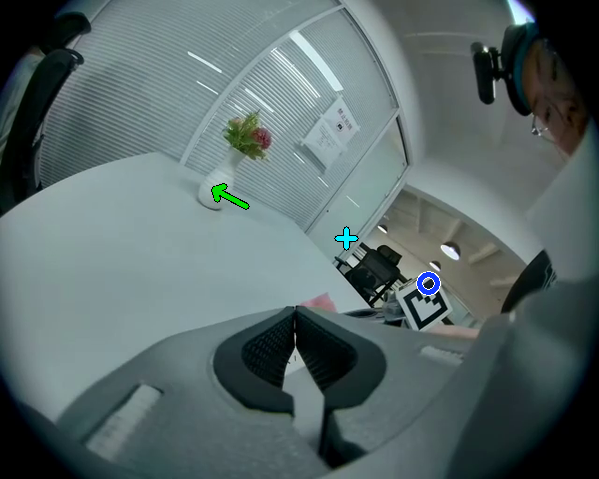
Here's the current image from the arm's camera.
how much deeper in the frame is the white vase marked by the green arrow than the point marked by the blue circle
~24 centimeters
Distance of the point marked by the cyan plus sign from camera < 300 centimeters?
yes
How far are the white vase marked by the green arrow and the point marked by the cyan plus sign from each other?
~184 centimeters
